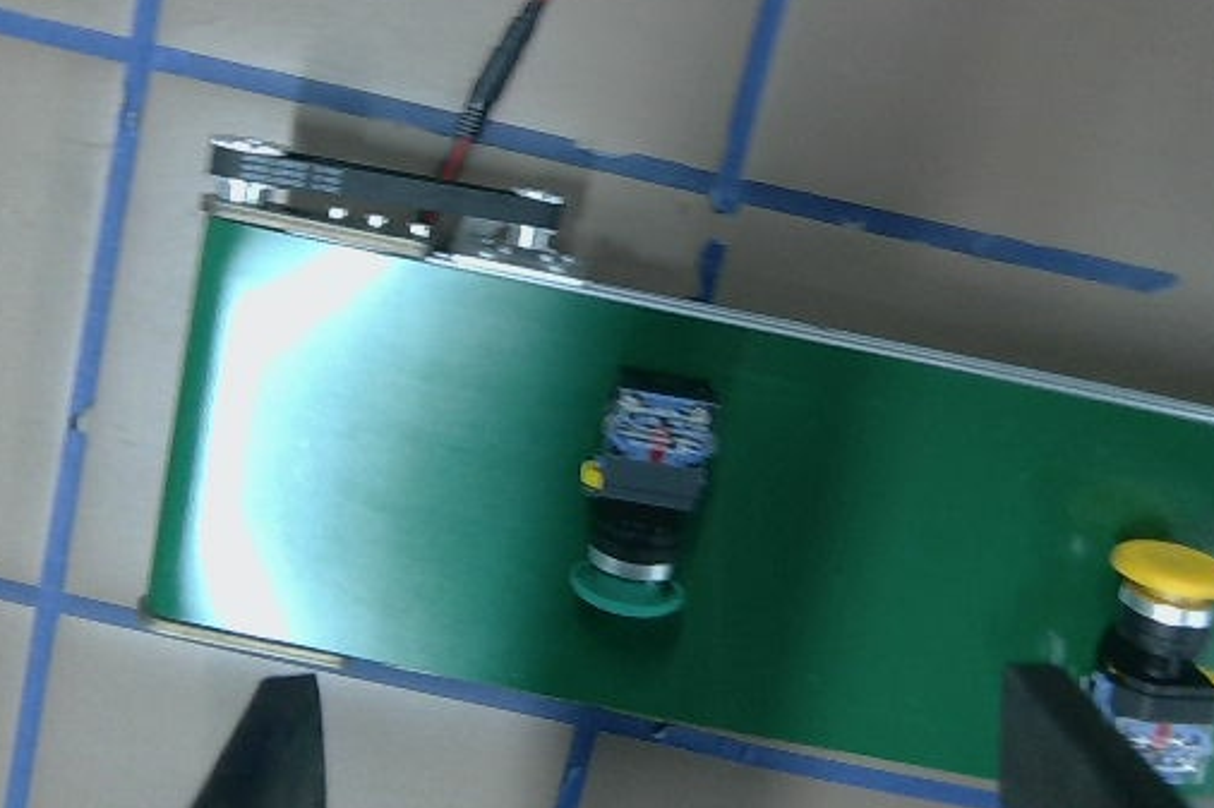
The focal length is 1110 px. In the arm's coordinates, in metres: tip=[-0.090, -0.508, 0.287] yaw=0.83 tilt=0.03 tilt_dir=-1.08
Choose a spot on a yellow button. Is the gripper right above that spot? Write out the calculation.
Yellow button: at (1174, 571)
Where the gripper would land: (613, 367)
Offset right in the image ≈ 0.188 m
Offset up in the image ≈ -0.071 m
Image right, in the arm's axes = (cos(yaw), sin(yaw)) = (cos(0.83), sin(0.83)) = (0.675, 0.738)
Image up, in the arm's axes = (-sin(yaw), cos(yaw)) = (-0.738, 0.675)
Move = offset right × image right + offset up × image up = 0.188 × (0.675, 0.738) + (-0.071) × (-0.738, 0.675) = (0.179, 0.091) m
Target = tip + move = (-0.090, -0.508) + (0.179, 0.091) = (0.089, -0.417) m
Distance to move = √(0.179² + 0.091²) = 0.201 m
Lined up (within 0.02 m)? 0.201 ≥ 0.02, so no
